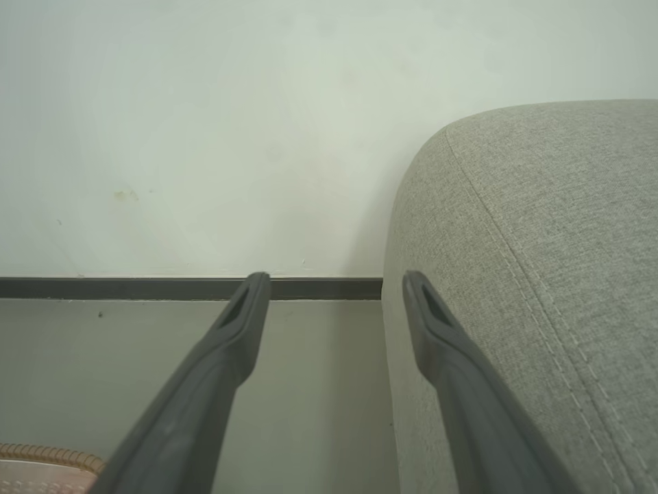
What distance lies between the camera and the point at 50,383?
47.9 centimetres

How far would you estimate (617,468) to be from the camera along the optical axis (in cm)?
7.9

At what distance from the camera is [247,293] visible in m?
0.102

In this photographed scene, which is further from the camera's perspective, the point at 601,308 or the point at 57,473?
the point at 57,473

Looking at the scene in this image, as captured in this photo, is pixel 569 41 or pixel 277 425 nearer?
pixel 569 41

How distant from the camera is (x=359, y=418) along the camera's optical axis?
0.405 m

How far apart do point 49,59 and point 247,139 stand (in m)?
0.223

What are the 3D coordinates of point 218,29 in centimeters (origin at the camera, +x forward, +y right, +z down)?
(34.9, -10.8, -21.3)

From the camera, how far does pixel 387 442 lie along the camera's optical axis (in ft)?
1.245

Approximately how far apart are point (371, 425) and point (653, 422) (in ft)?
1.186

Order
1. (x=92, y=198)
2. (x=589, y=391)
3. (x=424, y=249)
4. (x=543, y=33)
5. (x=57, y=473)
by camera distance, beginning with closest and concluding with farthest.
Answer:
(x=589, y=391)
(x=424, y=249)
(x=57, y=473)
(x=543, y=33)
(x=92, y=198)

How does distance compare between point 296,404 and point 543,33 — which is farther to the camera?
point 296,404

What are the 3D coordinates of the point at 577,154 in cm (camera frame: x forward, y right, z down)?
(18.4, 14.1, -5.3)

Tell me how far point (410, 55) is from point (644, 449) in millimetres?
360

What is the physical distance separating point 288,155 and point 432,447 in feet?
1.146

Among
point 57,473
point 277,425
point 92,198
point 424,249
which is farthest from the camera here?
point 92,198

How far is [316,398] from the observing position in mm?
431

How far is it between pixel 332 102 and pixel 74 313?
556mm

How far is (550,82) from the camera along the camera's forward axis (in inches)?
13.23

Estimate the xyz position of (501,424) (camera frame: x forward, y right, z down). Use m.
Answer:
(0.059, 0.033, 0.034)

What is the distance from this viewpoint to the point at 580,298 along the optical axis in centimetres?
11.8

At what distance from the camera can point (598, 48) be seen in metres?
0.312

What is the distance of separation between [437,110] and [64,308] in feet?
2.209
